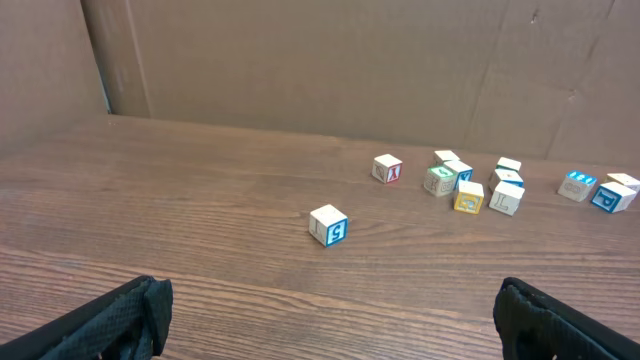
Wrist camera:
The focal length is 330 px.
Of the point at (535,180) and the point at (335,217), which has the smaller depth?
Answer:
The point at (335,217).
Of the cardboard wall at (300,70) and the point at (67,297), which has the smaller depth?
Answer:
The point at (67,297).
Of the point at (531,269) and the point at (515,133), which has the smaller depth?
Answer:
The point at (531,269).
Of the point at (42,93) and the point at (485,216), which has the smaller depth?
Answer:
The point at (485,216).
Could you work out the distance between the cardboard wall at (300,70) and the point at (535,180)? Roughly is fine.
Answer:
43 centimetres.
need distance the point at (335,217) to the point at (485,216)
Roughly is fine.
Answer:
21 centimetres.
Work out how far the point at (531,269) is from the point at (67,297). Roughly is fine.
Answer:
45 centimetres.
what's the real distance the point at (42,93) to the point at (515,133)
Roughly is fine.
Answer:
84 centimetres.
